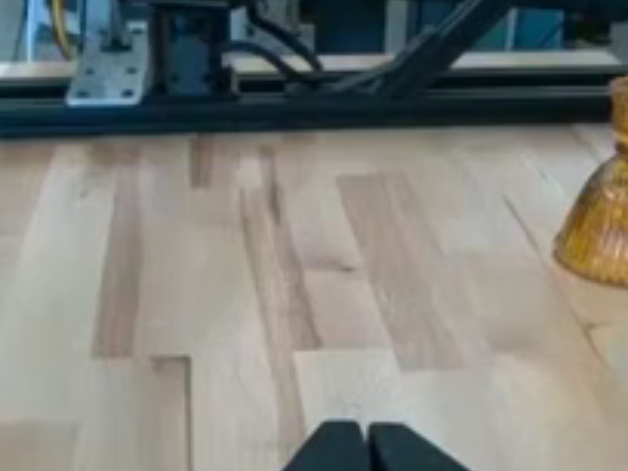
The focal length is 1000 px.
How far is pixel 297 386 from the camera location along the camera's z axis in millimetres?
412

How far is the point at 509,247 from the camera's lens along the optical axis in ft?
1.733

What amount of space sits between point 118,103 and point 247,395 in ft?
1.072

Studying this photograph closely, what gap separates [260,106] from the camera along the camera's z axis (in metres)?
0.678

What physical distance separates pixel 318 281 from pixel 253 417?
116 millimetres

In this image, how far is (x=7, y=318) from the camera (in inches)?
17.82

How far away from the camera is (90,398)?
1.308ft

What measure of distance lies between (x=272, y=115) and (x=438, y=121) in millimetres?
115

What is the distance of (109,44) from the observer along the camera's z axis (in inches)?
28.19

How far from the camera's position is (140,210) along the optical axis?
1.851 ft

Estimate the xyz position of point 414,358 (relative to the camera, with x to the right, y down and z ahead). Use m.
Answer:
(0.043, 0.054, 0.431)

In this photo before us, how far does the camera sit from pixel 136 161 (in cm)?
62.6

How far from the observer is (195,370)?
0.419m

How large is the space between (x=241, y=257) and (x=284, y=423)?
14.5 cm

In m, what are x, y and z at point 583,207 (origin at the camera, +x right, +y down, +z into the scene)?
(0.136, -0.013, 0.513)

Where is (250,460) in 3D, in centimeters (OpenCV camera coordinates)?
(-2.4, 8.4, 36.7)

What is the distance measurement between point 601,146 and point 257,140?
22.7cm

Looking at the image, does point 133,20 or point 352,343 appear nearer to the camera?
point 352,343

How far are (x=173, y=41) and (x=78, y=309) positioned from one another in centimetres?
26.3
